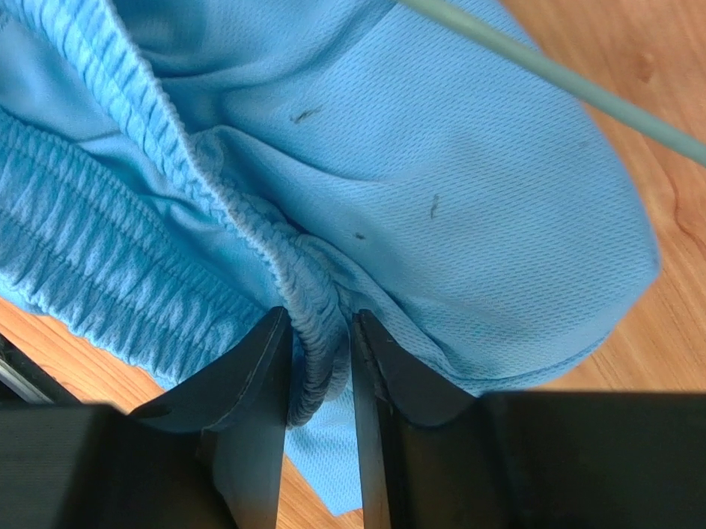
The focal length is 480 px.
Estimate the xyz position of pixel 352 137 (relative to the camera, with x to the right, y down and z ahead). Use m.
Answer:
(-0.001, -0.039, 0.148)

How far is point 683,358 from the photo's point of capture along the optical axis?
21.5 centimetres

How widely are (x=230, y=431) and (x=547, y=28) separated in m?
0.164

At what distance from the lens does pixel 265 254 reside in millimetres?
138

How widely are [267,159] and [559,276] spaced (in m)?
0.097

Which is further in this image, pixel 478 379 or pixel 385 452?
pixel 478 379

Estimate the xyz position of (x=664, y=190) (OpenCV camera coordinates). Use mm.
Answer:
(115, -28, 186)

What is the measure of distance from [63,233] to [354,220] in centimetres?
9.0

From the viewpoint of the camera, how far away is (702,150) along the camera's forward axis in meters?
0.179

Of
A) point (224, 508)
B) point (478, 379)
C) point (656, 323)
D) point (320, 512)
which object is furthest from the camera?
point (320, 512)

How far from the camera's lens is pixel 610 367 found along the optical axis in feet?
0.704

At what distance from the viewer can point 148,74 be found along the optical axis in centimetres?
13.0

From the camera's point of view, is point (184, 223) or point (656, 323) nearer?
point (184, 223)

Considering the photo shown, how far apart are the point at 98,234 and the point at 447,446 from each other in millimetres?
137

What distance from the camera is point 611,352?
212mm

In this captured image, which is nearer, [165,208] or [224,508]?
[224,508]

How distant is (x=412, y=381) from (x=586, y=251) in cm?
8.6

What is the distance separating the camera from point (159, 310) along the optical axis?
0.152 m

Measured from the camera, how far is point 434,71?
0.141 meters

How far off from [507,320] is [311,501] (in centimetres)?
14.9

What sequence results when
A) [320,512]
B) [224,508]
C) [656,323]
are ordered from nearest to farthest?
[224,508] < [656,323] < [320,512]

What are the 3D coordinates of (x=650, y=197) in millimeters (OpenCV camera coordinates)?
(111, -25, 187)

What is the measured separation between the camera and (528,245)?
0.147m
